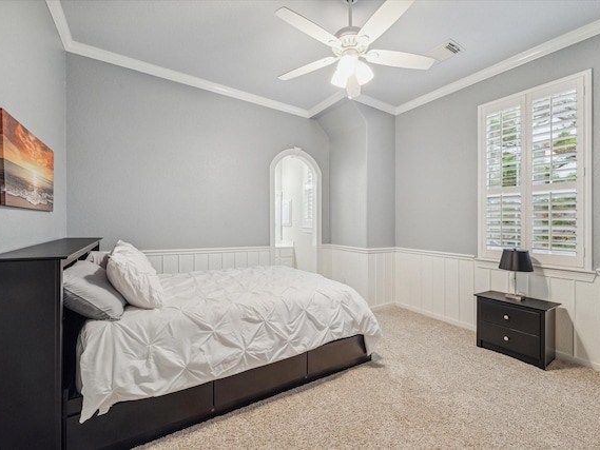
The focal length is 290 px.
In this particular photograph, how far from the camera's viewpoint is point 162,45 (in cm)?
287

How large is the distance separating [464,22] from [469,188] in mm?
1713

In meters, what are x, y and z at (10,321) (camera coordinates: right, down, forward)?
(-1.33, 0.44, 1.36)

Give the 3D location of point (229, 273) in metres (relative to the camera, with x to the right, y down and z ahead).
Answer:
(-0.73, 0.51, 3.05)

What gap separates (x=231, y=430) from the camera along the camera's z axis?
1743 millimetres

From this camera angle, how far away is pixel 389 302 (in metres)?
4.24

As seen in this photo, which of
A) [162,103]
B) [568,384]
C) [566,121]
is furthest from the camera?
[162,103]

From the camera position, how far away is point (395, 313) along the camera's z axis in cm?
395

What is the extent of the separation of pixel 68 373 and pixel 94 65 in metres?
2.95

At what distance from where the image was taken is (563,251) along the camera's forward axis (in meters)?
2.59

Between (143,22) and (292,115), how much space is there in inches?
86.6

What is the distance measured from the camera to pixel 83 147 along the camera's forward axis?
298cm

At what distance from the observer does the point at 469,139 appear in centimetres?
339

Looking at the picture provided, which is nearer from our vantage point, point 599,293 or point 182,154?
point 599,293

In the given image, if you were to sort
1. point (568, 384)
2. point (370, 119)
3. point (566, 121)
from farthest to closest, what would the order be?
point (370, 119)
point (566, 121)
point (568, 384)

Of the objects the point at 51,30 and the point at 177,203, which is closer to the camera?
the point at 51,30

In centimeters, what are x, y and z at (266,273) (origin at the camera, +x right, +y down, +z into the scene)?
(-35, 51, 306)

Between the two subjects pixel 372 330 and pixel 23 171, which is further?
pixel 372 330

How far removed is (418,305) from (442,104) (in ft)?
8.76

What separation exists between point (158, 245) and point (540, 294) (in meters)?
4.02

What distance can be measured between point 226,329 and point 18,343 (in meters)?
0.98

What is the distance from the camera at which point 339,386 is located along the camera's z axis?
2.19 metres

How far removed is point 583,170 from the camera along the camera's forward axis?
2.46 m
